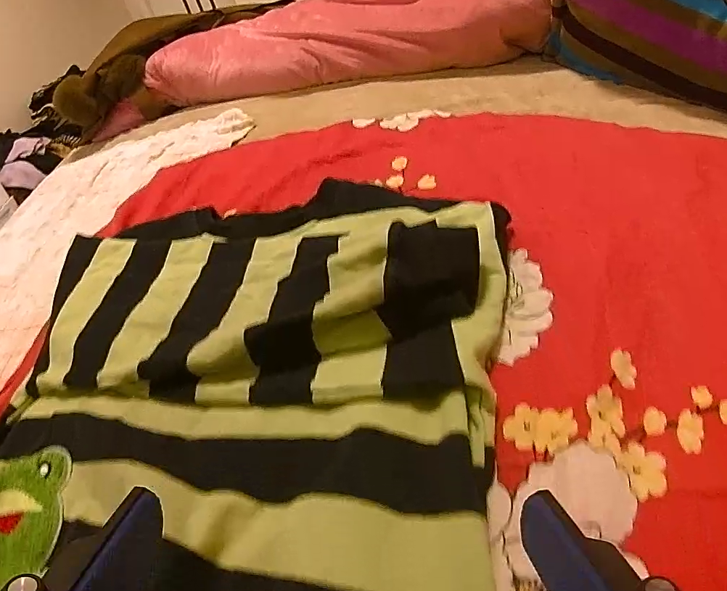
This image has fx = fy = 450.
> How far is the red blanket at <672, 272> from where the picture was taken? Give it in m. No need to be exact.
0.27
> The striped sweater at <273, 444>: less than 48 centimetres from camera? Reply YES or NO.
YES
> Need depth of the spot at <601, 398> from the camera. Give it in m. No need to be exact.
0.21
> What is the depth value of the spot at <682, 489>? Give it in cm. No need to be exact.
16
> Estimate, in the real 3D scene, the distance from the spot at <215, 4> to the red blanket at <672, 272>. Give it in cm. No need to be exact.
337
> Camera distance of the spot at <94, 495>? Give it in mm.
222
